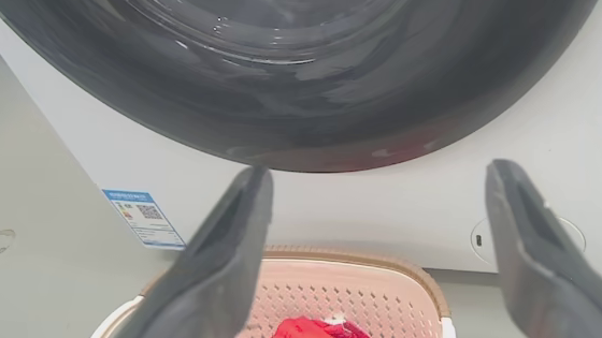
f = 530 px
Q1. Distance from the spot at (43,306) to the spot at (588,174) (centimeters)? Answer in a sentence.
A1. The Euclidean distance from the spot at (588,174) to the spot at (43,306) measures 59.5 centimeters.

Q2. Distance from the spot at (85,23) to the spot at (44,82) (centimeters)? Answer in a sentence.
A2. The Euclidean distance from the spot at (44,82) to the spot at (85,23) measures 10.2 centimeters.

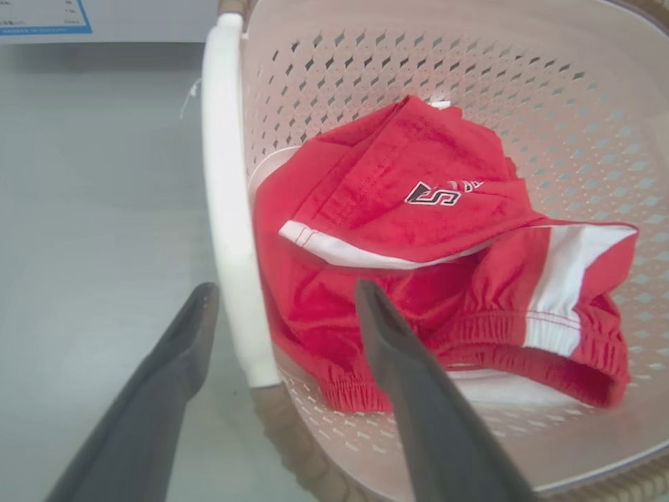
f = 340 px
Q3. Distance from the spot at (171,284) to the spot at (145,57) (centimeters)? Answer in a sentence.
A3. The Euclidean distance from the spot at (145,57) to the spot at (171,284) measures 17.6 centimeters.

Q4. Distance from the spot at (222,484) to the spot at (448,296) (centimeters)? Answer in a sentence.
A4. The Euclidean distance from the spot at (448,296) to the spot at (222,484) measures 18.6 centimeters.

